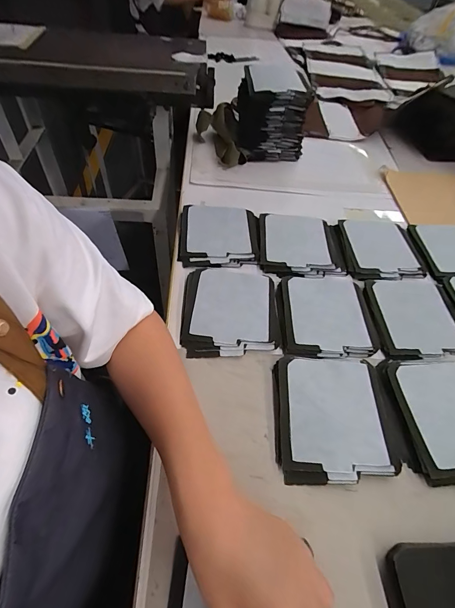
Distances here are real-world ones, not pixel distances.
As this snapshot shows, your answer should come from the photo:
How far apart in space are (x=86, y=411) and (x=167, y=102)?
66.2 centimetres

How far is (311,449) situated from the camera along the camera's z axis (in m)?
0.354

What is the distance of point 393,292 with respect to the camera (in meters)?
0.520

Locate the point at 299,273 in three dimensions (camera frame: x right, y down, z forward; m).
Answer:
(0.117, -0.050, 0.533)

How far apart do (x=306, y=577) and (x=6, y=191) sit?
33.4 centimetres

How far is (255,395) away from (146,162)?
1.413m

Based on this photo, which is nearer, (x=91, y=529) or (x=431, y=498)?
(x=91, y=529)

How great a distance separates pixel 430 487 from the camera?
0.350 meters

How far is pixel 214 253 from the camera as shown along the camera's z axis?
0.536 meters

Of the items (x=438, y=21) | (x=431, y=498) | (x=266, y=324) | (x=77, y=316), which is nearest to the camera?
(x=77, y=316)

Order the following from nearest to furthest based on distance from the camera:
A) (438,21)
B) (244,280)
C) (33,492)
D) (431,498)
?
(33,492) → (431,498) → (244,280) → (438,21)

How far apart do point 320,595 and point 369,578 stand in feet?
0.314

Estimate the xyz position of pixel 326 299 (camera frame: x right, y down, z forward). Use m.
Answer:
(0.152, -0.006, 0.500)

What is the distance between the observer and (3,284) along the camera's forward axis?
8.11 inches

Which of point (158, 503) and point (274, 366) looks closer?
point (158, 503)

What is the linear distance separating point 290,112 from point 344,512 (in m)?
0.700

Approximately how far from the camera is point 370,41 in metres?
1.373

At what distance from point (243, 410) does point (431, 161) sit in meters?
0.820

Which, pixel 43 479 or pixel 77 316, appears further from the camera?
pixel 77 316

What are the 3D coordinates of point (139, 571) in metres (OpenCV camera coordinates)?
(-0.080, 0.242, 0.288)

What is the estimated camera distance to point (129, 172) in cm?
160.6

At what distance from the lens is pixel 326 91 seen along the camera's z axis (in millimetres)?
1012

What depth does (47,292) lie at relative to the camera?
0.236 metres
